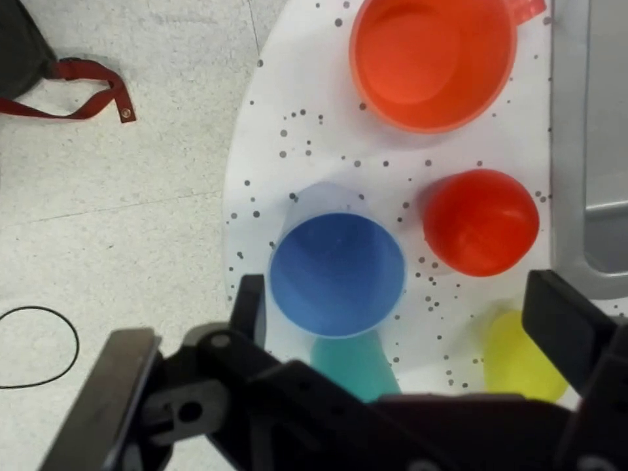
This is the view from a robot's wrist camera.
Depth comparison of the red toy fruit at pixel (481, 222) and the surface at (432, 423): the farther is the red toy fruit at pixel (481, 222).
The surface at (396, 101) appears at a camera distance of 20.6 cm.
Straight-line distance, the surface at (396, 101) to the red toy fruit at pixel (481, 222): 6.3 cm.
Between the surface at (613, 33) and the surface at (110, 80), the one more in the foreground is the surface at (613, 33).
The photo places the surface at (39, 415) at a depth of 94.1 cm.
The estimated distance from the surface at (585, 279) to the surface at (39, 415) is 103.0 cm.
